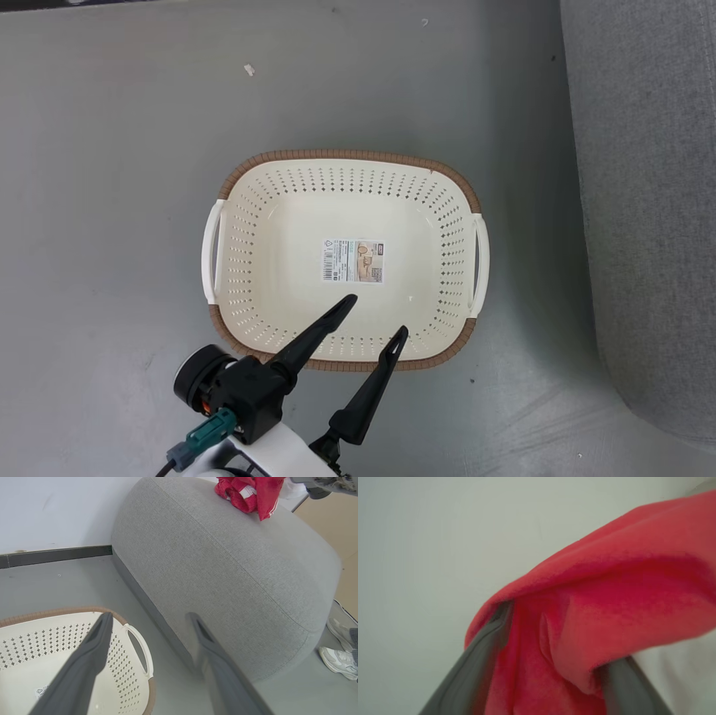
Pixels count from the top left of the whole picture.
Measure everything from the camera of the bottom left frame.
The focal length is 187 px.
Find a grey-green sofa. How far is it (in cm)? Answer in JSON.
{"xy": [224, 560], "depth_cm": 34.5}
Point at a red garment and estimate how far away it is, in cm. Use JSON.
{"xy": [250, 484], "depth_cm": 37.8}
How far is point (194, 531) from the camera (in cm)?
37.3
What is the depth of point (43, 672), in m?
0.382
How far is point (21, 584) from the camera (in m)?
0.483
